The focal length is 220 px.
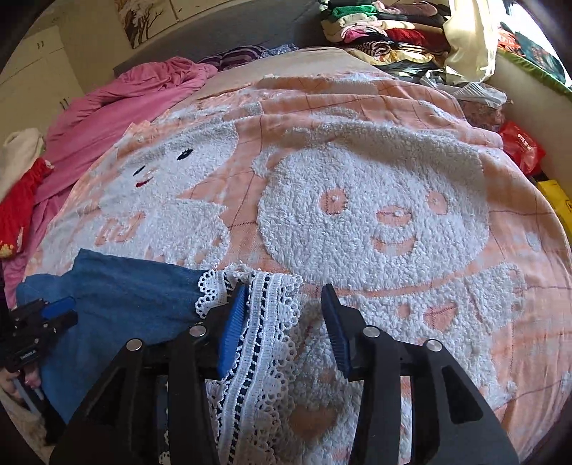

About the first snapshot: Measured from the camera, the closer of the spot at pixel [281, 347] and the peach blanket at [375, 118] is the spot at pixel [281, 347].
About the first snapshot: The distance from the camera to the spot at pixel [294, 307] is 4.4 in.
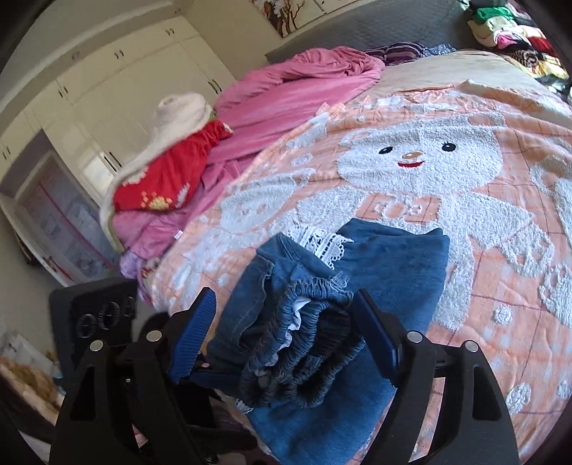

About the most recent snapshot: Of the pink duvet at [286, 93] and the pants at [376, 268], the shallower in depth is the pants.
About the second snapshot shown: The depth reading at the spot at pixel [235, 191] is 22.8 in.
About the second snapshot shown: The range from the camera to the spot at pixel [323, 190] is 13.7 in.
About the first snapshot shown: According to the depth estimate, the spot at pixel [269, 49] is 50.0 in from the camera.
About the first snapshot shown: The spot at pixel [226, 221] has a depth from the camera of 7.1 in.
